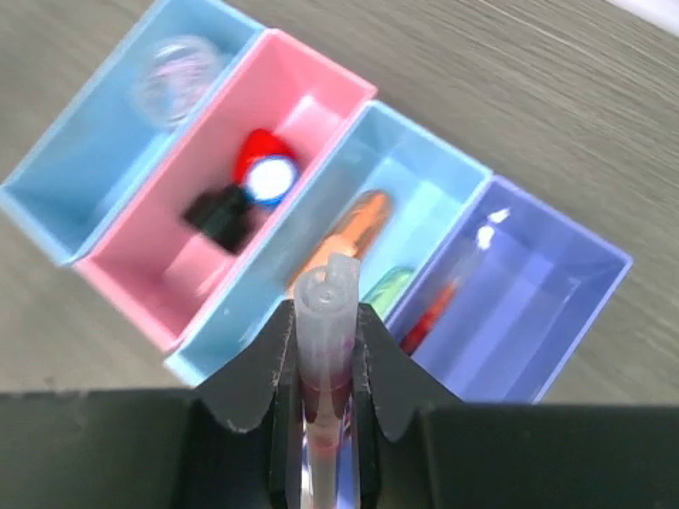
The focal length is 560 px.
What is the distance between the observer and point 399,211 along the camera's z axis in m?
0.34

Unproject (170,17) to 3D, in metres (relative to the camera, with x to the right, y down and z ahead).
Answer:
(-0.102, -0.143, 0.333)

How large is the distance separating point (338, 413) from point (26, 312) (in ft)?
1.09

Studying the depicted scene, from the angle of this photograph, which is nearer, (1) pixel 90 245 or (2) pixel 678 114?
(1) pixel 90 245

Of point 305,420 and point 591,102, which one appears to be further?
point 591,102

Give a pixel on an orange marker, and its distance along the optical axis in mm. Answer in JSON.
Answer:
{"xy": [359, 221], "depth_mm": 329}

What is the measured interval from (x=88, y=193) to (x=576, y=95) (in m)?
0.32

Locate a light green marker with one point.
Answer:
(387,285)

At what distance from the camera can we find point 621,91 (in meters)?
0.34

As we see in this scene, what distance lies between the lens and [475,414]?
0.03 m

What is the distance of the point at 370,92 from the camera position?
28.2 cm

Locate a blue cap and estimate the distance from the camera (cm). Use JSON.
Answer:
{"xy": [264, 173], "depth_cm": 28.8}

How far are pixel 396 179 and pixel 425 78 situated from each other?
0.07m

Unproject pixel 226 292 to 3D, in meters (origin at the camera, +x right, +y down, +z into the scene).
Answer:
(-0.056, 0.019, 0.276)

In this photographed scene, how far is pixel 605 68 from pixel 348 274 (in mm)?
306

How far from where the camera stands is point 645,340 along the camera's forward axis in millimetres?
303

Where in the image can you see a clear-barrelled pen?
(325,377)

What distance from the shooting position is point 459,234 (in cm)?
28.2

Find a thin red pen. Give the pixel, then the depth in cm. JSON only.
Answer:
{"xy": [444, 299], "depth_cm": 31.7}

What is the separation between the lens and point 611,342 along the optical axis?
0.31 meters

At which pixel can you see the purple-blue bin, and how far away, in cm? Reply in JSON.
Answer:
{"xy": [550, 292], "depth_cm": 31.3}

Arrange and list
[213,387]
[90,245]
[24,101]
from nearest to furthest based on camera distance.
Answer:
[213,387] → [90,245] → [24,101]

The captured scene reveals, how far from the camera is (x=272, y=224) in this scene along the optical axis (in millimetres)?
278
